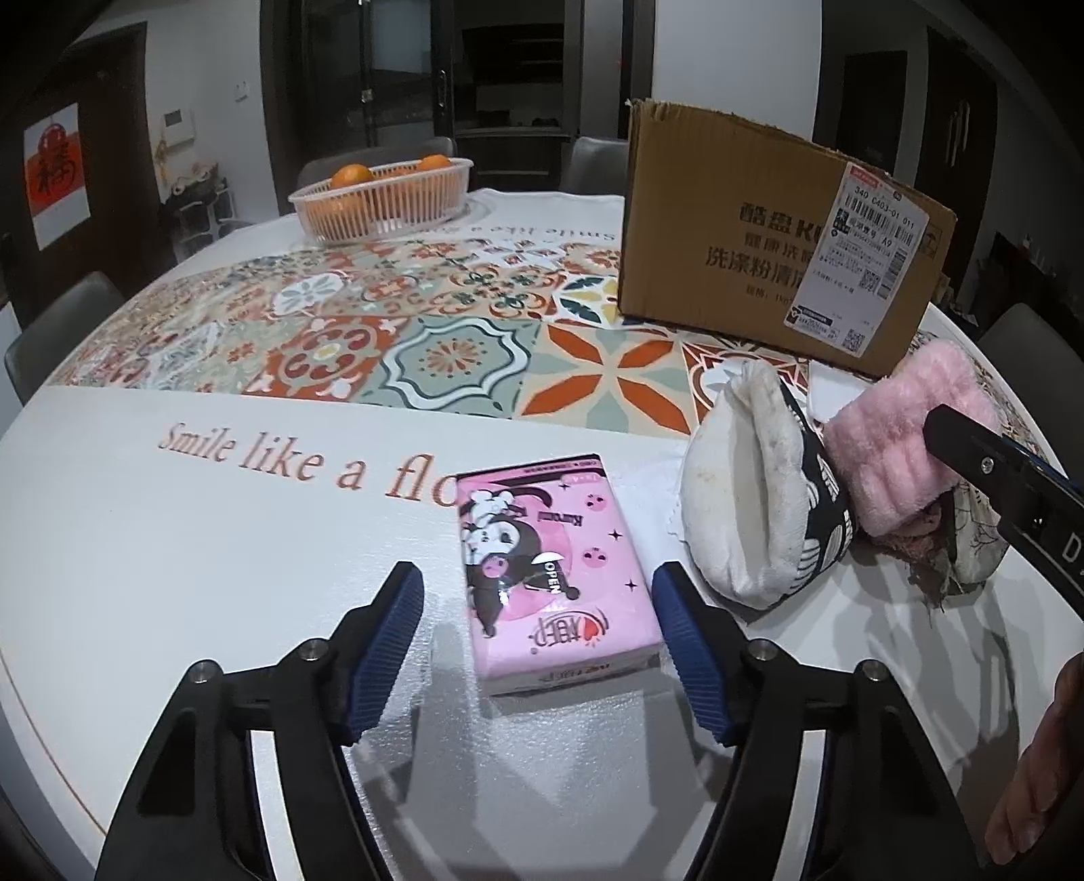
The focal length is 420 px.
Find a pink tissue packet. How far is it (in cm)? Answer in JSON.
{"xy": [559, 598], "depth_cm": 10.8}
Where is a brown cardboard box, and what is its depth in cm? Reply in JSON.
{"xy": [713, 179], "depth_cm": 18.4}
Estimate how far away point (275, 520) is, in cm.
15.5
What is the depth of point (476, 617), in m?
0.107
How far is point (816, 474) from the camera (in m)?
0.107
